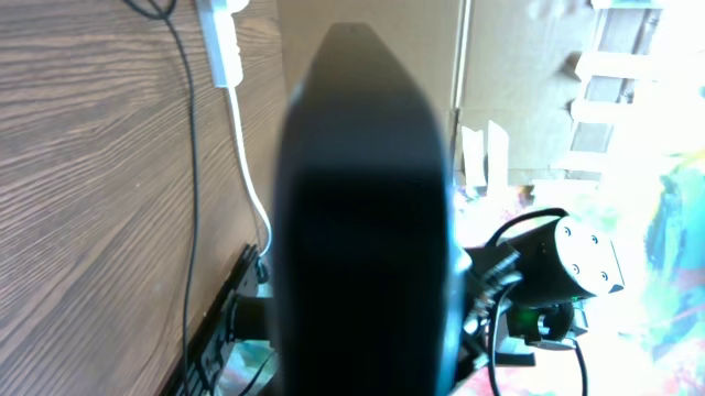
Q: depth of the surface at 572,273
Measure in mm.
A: 235 mm or so.
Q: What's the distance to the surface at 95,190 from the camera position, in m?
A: Approximately 0.308 m.
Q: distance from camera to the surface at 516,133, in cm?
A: Looks like 92.8 cm.
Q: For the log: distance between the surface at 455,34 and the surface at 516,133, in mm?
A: The distance is about 300 mm.
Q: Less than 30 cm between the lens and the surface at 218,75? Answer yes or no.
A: No
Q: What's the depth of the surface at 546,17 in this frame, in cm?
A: Estimated at 79.4 cm.
